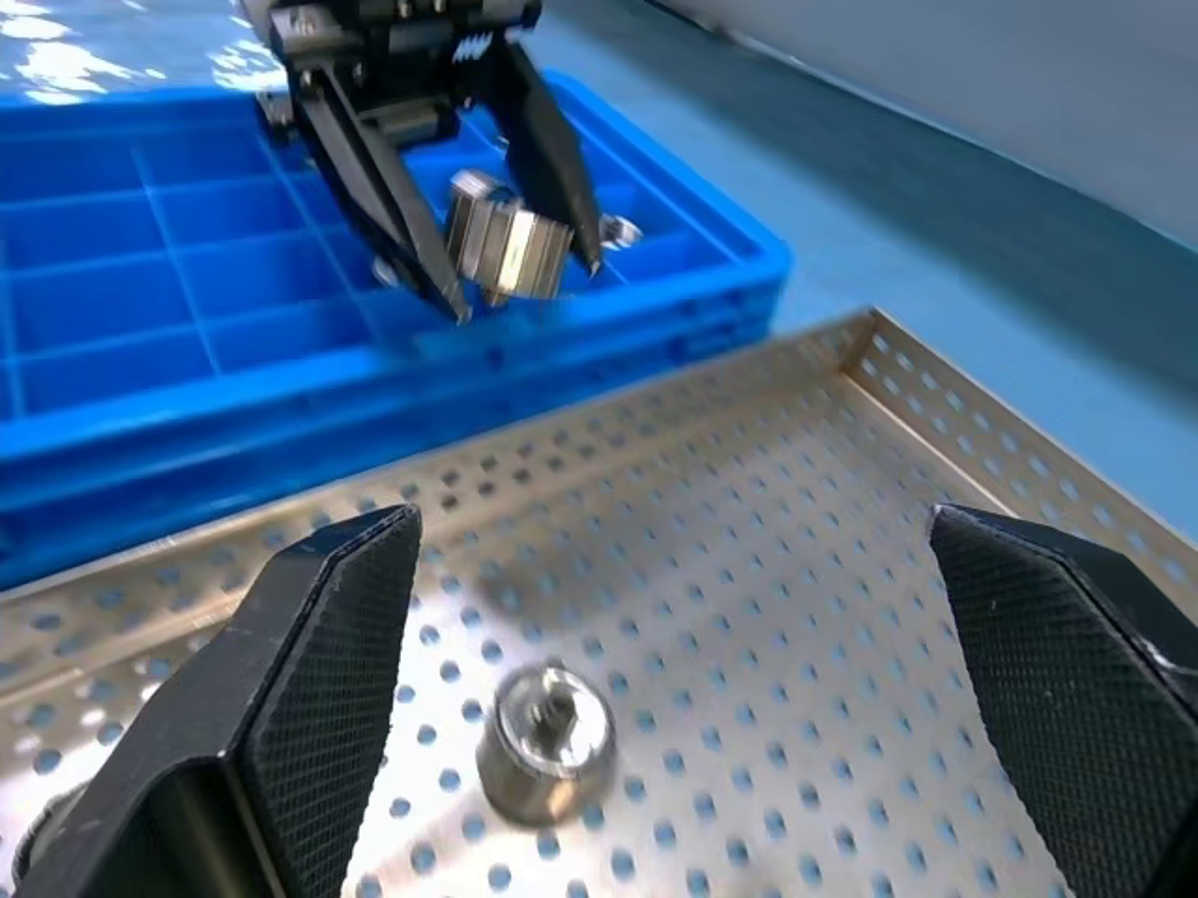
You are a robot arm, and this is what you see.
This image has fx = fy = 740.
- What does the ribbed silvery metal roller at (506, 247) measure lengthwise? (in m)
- Estimated 0.038m.
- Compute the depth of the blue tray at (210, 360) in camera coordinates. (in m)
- Close to 0.271m.
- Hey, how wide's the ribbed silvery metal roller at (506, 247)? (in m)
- Just about 0.026m.
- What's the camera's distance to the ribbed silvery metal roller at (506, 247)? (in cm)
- About 21.5cm.
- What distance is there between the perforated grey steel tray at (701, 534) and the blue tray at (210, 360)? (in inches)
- That's roughly 7.7in.
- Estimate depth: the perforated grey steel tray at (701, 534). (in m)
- Roughly 0.286m from the viewpoint.
